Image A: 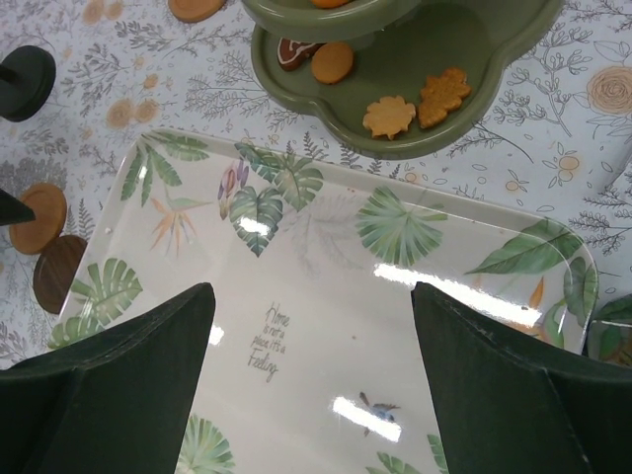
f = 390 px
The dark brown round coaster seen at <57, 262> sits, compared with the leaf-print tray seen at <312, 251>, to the left in the photo.
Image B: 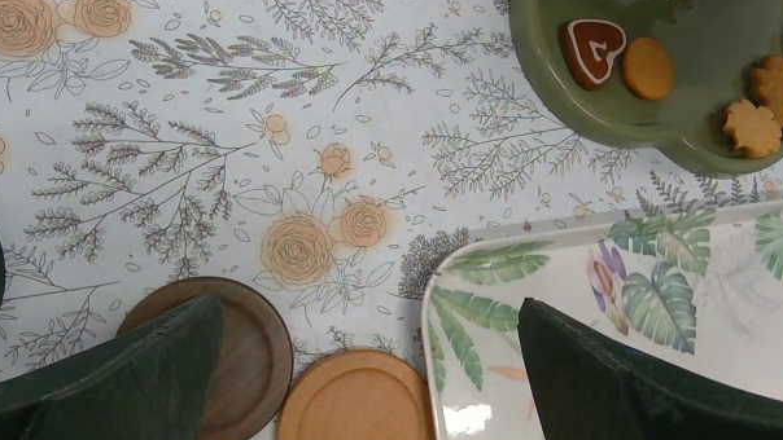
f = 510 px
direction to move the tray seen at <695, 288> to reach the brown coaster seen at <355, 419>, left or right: left
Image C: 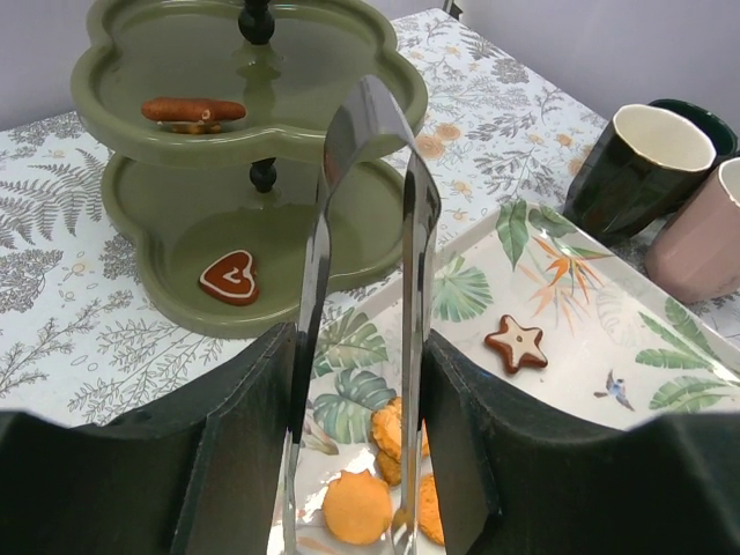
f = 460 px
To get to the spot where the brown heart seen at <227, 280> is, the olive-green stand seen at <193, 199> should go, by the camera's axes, 0.046 metres right, 0.073 metres down and 0.052 metres back.
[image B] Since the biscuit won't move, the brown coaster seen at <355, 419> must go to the right in the image to meet it.
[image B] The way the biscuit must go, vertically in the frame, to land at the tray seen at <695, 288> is down.
